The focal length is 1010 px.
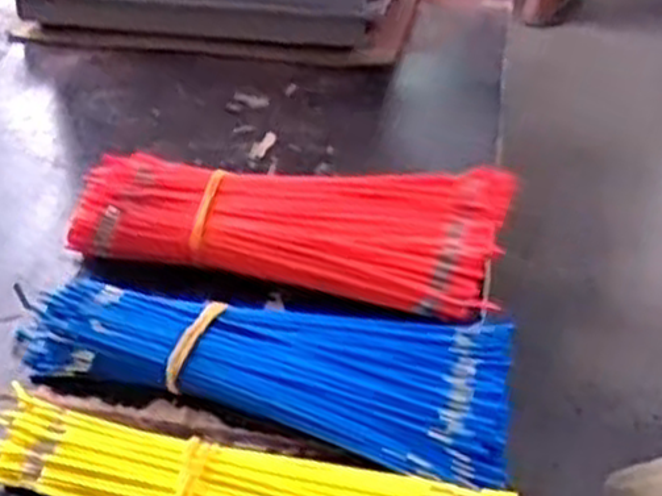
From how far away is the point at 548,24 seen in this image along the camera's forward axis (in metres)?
2.291

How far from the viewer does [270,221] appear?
1.876 feet

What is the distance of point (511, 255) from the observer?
58.96 inches

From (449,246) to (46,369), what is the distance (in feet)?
0.735

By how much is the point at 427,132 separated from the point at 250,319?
31.6 centimetres

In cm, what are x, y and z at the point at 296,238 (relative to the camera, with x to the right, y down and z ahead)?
(-1.9, -0.5, 56.5)

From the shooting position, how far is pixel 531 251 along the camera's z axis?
1511 millimetres

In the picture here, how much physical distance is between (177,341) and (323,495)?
113mm

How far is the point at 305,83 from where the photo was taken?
0.811 metres

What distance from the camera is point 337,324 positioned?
0.520 meters

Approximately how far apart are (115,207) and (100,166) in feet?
0.125

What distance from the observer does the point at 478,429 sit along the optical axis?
18.33 inches

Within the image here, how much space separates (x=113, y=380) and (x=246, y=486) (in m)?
0.098

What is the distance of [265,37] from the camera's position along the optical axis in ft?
2.801

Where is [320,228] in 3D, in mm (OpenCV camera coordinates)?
(-6, -11, 569)

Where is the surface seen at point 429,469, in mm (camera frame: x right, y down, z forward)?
(44, 99, 458)

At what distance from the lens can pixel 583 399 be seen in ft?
4.332
